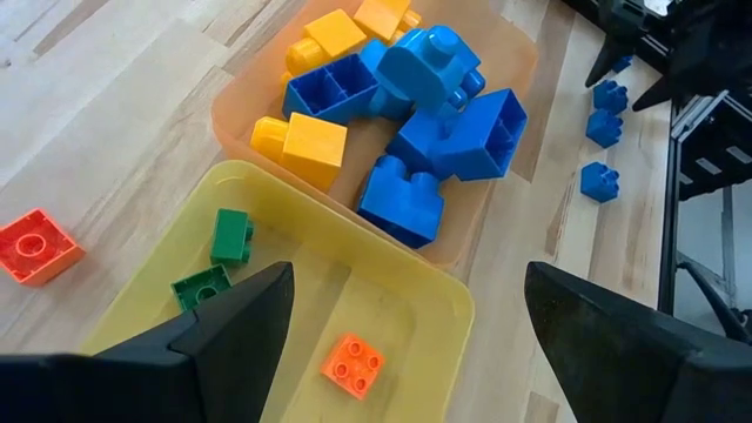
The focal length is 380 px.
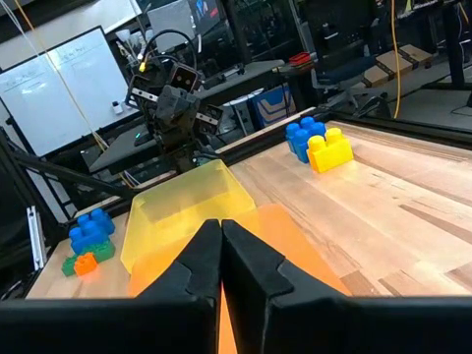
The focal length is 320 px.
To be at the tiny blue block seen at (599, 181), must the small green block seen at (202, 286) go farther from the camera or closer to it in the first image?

farther

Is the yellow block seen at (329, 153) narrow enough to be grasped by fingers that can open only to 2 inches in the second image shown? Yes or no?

no

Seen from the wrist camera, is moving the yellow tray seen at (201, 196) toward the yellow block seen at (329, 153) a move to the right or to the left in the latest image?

right

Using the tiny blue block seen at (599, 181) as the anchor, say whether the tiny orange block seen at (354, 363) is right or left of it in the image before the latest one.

left

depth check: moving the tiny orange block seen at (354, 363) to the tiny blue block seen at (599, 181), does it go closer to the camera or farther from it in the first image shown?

farther

